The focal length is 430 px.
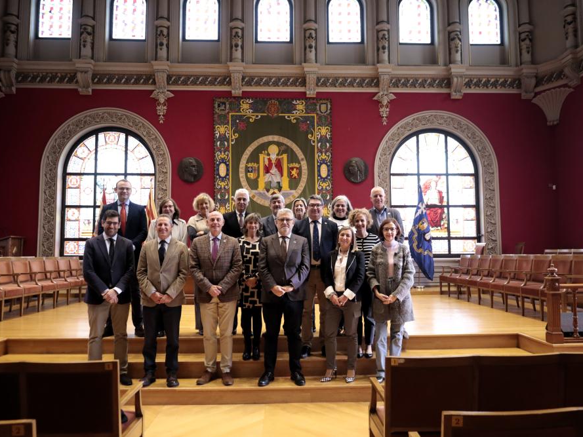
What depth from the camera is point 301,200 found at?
14.4 ft

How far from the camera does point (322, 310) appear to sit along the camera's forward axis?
4098 millimetres

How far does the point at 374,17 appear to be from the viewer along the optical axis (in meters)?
10.3

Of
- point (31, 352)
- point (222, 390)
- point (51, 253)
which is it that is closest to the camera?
point (222, 390)

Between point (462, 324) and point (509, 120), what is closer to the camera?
point (462, 324)

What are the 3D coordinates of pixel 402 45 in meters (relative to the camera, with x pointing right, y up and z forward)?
(2.71, 4.20, 10.49)

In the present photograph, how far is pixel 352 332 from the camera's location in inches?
151

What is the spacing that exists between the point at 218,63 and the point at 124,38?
235 cm

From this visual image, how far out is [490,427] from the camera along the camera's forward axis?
1.37m

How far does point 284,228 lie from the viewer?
3794 mm

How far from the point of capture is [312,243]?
411 centimetres

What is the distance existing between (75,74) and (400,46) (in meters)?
7.63

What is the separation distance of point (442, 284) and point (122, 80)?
8.82 metres

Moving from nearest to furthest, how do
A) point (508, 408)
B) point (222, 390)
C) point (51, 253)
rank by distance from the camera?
point (508, 408), point (222, 390), point (51, 253)

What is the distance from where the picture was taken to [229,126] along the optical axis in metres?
10.1

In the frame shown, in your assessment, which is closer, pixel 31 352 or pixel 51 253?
pixel 31 352

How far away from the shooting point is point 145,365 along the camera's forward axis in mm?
3745

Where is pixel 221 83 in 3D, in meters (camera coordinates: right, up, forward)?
(-1.61, 3.14, 10.12)

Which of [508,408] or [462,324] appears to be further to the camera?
[462,324]

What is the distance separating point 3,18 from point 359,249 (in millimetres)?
10288

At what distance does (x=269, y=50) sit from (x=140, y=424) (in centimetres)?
945

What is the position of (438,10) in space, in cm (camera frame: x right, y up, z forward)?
(355, 502, 1044)

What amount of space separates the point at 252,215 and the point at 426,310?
3702mm
